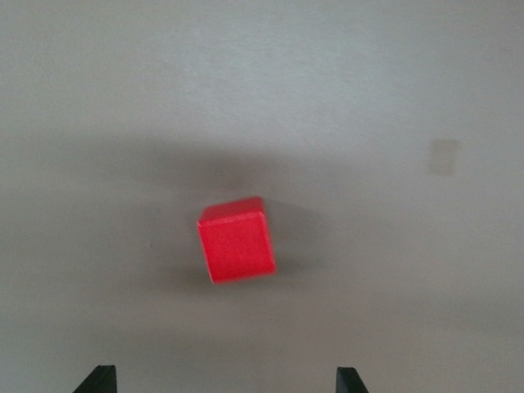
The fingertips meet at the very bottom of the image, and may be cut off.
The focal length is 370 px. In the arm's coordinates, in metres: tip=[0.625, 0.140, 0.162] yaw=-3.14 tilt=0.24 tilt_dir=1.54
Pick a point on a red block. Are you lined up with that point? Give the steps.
Red block: at (234, 233)
Where the gripper would land: (237, 267)
Error right in the picture ≈ -0.001 m
Error up in the picture ≈ 0.027 m
Picture right, in the arm's axes = (cos(yaw), sin(yaw)) = (cos(-3.14), sin(-3.14)) = (-1.000, -0.002)
Picture up, in the arm's axes = (-sin(yaw), cos(yaw)) = (0.002, -1.000)
Move = error right × picture right + error up × picture up = -0.001 × (-1.000, -0.002) + 0.027 × (0.002, -1.000) = (0.001, -0.027) m
Goal = tip + move = (0.625, 0.140) + (0.001, -0.027) = (0.626, 0.113) m
Distance to move = √(0.001² + (-0.027)²) = 0.027 m
Lined up (within 0.02 m)? 0.027 ≥ 0.02, so no
